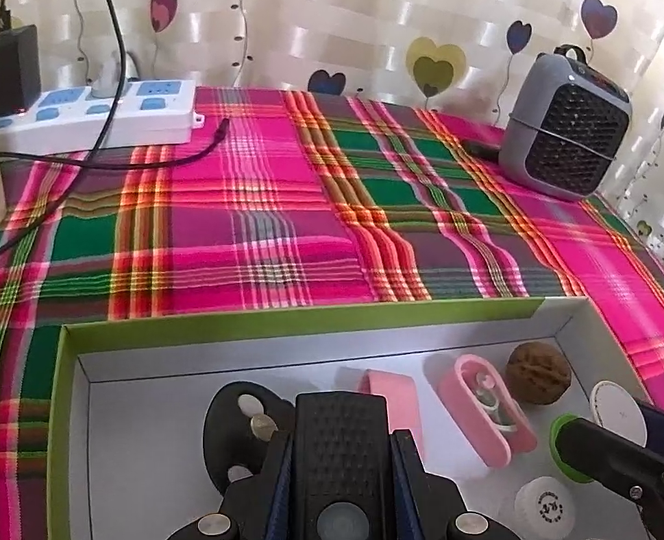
Input: please estimate depth for the white cap seen at column 545, row 503
[meters]
Output: 0.123
Input: From the camera, how far is the walnut seen at column 538, row 373? [meters]
Output: 0.167
Input: Let me know the depth of pixel column 543, row 137. [meters]
Output: 0.322
Input: Give me the range from the camera to pixel column 40, row 184. [meters]
Output: 0.224
Input: what is distance of pixel column 349, row 462 to the camera
[meters]
Output: 0.101
